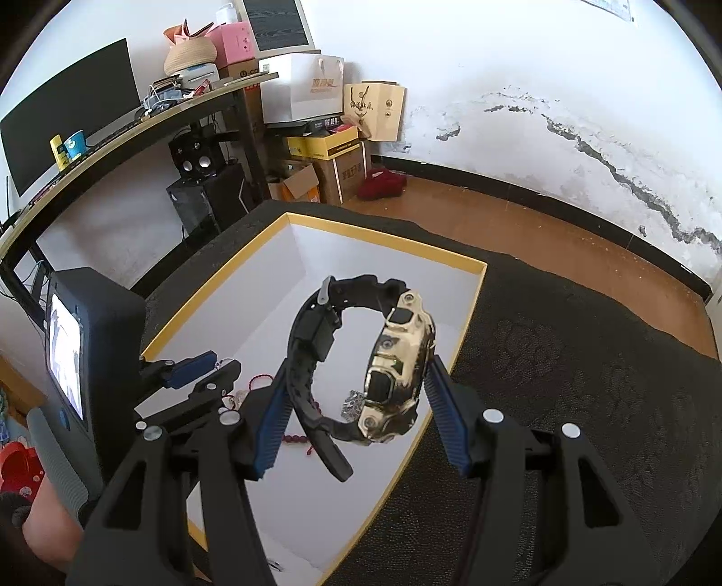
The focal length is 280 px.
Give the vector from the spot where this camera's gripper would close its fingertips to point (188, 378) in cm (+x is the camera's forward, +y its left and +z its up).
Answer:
(5.5, 14.4, -3.1)

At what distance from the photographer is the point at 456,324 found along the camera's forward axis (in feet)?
0.991

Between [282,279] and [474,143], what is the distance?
1.360 meters

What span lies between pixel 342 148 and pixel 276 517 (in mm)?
1341

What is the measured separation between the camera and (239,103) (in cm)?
66.2

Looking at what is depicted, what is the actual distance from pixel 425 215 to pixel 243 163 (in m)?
0.866

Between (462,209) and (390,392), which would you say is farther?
(462,209)

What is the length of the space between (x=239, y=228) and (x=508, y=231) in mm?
1146

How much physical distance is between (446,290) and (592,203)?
142.2cm

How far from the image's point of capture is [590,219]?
1067 millimetres

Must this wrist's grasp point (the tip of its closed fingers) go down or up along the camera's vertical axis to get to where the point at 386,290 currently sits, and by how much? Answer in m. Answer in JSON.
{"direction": "up", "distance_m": 0.038}

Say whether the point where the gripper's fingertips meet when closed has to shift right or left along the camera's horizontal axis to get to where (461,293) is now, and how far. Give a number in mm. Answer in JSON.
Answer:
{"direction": "right", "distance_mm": 97}

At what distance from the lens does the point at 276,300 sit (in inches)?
14.24

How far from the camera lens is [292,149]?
1.239 meters

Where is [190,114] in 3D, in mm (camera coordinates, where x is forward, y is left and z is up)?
(541, 493, 516)

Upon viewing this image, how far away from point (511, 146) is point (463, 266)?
1.319 metres

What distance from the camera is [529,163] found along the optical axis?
1118 millimetres

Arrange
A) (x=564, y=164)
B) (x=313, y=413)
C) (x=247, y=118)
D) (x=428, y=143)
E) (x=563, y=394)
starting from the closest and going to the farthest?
(x=313, y=413)
(x=563, y=394)
(x=247, y=118)
(x=564, y=164)
(x=428, y=143)

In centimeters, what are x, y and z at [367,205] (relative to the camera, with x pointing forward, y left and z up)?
(138.0, -1.9, 46.5)

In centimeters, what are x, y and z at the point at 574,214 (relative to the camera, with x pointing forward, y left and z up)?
(111.7, -113.1, 43.6)

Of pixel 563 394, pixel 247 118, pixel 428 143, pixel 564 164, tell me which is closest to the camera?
pixel 563 394

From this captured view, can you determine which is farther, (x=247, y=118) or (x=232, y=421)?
(x=247, y=118)

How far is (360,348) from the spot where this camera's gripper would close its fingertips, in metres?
0.183

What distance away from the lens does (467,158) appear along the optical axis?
4.287 feet

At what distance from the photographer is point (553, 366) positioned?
0.876 ft

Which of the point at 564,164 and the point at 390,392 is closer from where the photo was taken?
the point at 390,392

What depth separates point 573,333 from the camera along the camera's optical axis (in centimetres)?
29.0
